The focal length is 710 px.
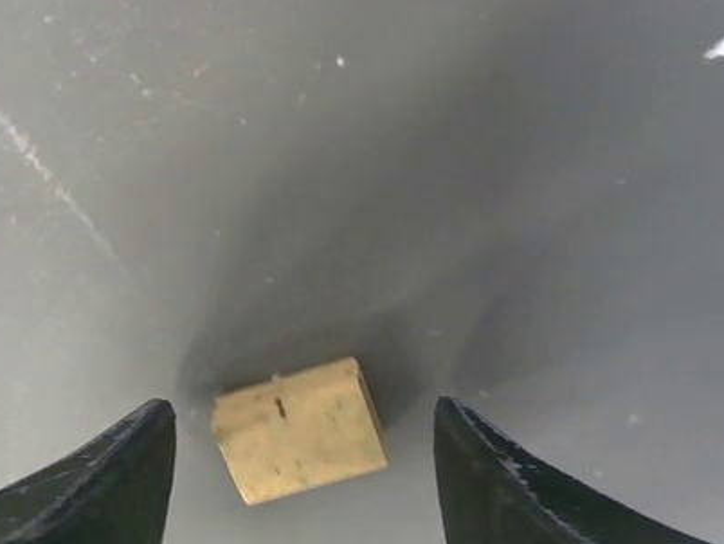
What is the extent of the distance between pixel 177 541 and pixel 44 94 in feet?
0.346

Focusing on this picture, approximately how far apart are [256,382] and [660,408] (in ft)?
0.295

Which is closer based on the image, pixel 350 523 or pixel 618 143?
pixel 618 143

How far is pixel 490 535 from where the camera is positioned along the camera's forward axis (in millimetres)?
99

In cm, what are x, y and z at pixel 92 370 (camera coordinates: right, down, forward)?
(-5.9, 2.1, 14.9)

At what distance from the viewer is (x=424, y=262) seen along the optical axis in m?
0.145

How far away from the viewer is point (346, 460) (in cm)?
14.5

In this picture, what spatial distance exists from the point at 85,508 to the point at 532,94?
0.104m

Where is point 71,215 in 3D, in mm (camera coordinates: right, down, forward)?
(-58, -11, 138)

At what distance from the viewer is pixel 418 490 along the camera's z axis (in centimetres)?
16.3

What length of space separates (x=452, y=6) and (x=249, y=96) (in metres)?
0.040

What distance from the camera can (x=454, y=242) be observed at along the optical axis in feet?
0.472

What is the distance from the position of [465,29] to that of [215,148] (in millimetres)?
51

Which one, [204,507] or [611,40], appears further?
[204,507]

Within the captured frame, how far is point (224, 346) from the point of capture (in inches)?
5.86

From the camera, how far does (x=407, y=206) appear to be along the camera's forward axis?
141 millimetres

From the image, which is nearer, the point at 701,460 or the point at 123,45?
the point at 123,45

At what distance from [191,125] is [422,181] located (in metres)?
0.045

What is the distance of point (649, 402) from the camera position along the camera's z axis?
159 millimetres

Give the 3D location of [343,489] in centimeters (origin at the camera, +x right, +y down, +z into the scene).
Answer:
(-0.4, 5.1, 16.2)

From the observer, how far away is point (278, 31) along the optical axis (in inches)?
5.09
